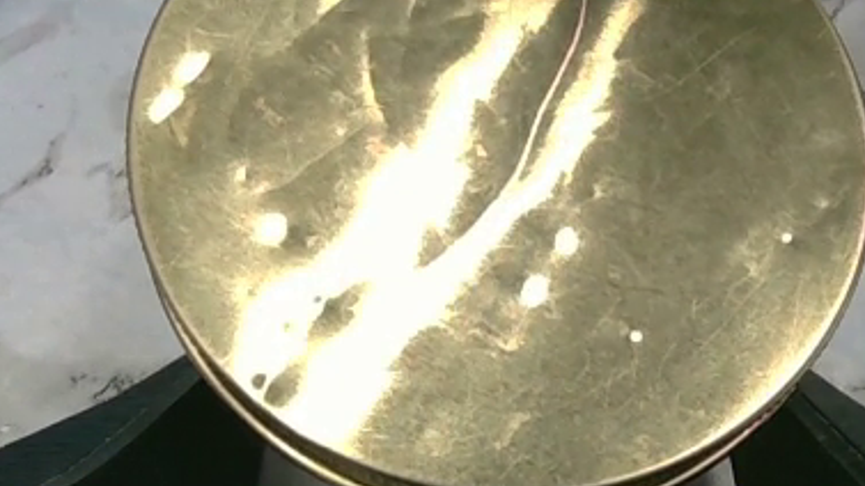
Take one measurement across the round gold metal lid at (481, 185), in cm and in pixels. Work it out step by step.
Real size ≈ 7.9 cm
Opposite edges: (148, 253), (861, 108)
Size in the image = √((861 − 148)² + (253 − 108)²) = 728 px
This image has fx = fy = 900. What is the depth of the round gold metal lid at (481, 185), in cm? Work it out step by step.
Depth = focal length × real size / size in the image = 900 × 7.9 / 728 = 9.8 cm
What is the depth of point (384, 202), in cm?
9.4
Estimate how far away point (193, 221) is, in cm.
9.2
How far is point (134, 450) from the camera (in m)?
0.096
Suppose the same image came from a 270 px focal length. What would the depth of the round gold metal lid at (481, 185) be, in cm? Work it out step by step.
Depth = focal length × real size / size in the image = 270 × 7.9 / 728 = 2.9 cm
